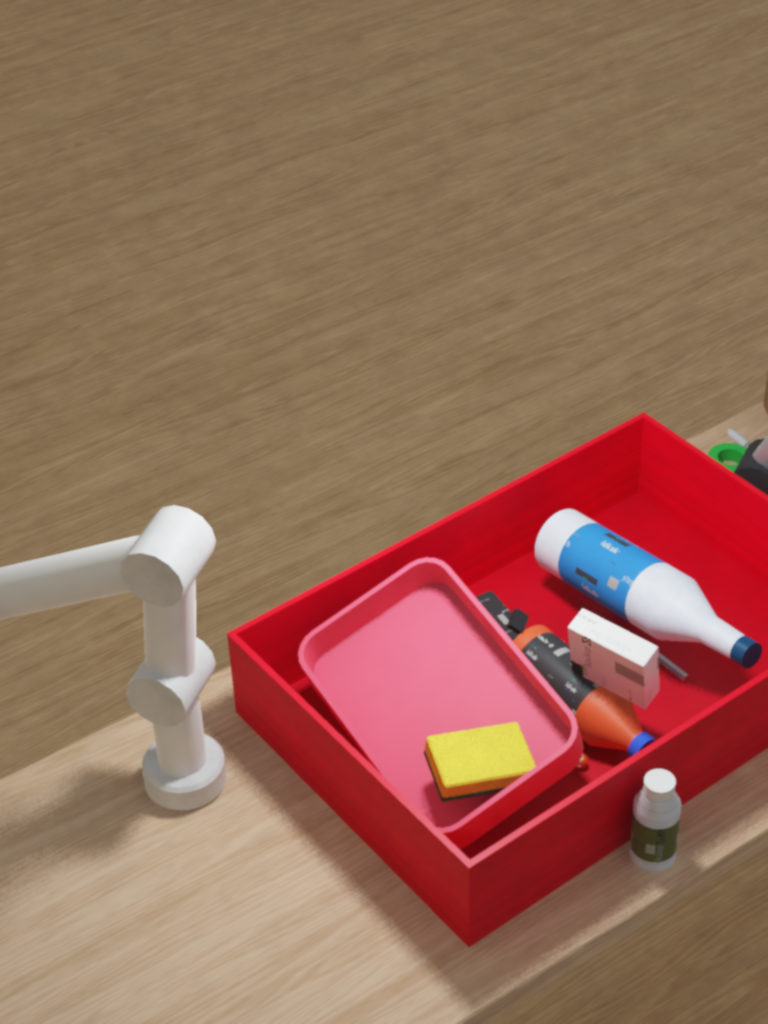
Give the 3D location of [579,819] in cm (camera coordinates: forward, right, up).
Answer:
(182.3, 18.9, -29.7)

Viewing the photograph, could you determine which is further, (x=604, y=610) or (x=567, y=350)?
(x=567, y=350)

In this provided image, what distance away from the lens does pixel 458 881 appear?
1.771 meters

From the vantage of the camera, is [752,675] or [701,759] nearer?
[701,759]

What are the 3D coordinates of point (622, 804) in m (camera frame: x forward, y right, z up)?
(1.862, 0.235, -0.289)

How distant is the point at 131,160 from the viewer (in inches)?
170.02

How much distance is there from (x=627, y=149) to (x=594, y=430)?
104.6cm

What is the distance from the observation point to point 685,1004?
8.367 feet

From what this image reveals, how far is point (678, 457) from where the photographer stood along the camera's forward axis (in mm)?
2225

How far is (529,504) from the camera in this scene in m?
2.194

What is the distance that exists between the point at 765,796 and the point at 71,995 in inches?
28.66

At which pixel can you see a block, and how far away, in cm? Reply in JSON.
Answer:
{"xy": [517, 621], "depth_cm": 204.3}

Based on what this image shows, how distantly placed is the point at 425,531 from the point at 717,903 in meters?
0.894

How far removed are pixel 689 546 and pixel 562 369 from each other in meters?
1.450

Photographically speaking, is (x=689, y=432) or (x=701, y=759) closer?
(x=701, y=759)

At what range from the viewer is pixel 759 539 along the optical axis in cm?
216.5

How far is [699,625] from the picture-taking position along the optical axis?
198.9cm

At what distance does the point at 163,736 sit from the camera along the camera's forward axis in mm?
1911

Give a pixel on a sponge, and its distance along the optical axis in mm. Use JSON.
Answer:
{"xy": [477, 760], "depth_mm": 1890}
